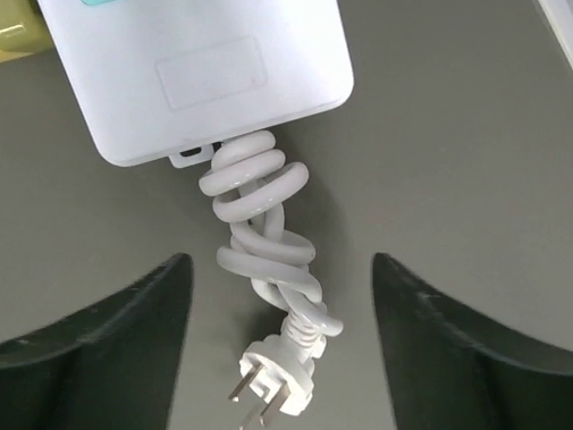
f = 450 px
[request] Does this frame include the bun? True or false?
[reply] False.
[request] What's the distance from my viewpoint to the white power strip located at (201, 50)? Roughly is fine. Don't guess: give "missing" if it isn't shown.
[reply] 13cm.
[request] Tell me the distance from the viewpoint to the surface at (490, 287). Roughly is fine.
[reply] 21cm.
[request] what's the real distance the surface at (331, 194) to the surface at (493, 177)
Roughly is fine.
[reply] 7cm.
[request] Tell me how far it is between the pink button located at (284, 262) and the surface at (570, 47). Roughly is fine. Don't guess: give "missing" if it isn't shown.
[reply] missing
